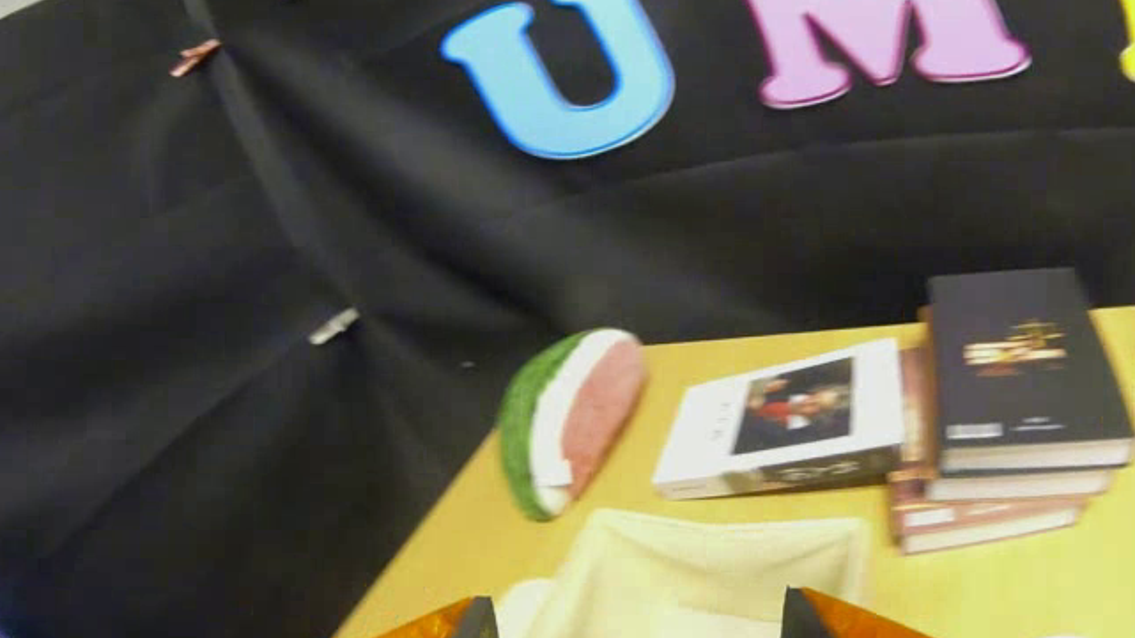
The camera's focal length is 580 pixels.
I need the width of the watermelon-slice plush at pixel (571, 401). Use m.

~0.143 m

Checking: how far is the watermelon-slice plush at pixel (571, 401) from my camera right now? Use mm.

~652 mm

